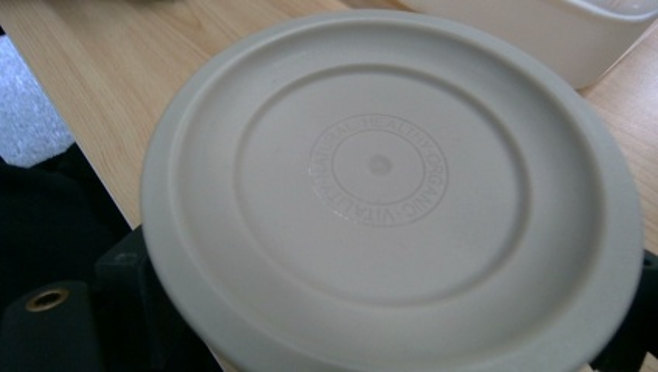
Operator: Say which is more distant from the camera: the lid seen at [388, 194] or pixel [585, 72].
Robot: I think pixel [585, 72].
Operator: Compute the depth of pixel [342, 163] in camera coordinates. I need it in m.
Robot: Depth: 0.080 meters.
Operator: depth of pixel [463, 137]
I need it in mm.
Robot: Roughly 83 millimeters from the viewpoint.
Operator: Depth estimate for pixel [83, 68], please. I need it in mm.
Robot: Close to 201 millimeters.
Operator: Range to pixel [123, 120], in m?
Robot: I'd estimate 0.179 meters.
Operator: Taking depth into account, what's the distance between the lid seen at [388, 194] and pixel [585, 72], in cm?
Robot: roughly 16.5 centimeters
